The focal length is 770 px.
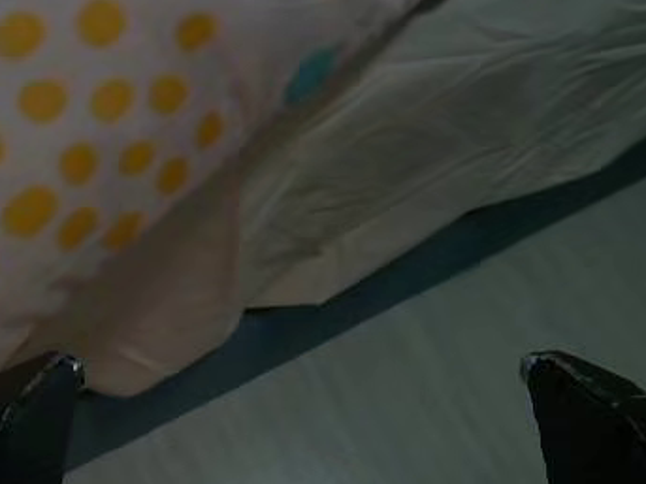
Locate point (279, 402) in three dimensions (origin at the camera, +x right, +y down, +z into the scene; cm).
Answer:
(-4.1, 15.1, 71.6)

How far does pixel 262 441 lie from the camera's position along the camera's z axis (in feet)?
2.273

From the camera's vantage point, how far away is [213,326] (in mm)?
460

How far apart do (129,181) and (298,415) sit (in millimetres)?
504

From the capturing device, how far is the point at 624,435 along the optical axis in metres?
0.087

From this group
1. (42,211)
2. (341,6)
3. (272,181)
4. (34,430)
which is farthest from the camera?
(272,181)

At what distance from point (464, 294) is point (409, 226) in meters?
0.324

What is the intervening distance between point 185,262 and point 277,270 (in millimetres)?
95

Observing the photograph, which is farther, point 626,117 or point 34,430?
point 626,117

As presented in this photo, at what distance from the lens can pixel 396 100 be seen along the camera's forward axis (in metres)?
0.404

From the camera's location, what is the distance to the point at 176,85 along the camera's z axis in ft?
0.828

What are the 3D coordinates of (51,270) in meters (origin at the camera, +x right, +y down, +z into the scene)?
(-0.084, 0.009, 0.231)

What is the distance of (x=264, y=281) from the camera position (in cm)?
47.0

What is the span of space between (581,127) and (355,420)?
33.7 centimetres

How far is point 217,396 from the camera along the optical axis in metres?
0.653

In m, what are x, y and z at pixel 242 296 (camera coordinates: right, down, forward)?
(-0.049, 0.033, 0.461)

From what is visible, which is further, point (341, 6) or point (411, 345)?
point (411, 345)

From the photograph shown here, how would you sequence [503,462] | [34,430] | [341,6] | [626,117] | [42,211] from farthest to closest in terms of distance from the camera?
[503,462], [626,117], [341,6], [42,211], [34,430]

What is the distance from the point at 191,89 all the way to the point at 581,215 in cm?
75.0

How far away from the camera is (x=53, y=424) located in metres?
0.094

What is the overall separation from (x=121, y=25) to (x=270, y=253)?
0.218m

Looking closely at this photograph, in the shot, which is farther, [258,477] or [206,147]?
[258,477]

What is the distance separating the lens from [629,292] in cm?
87.6
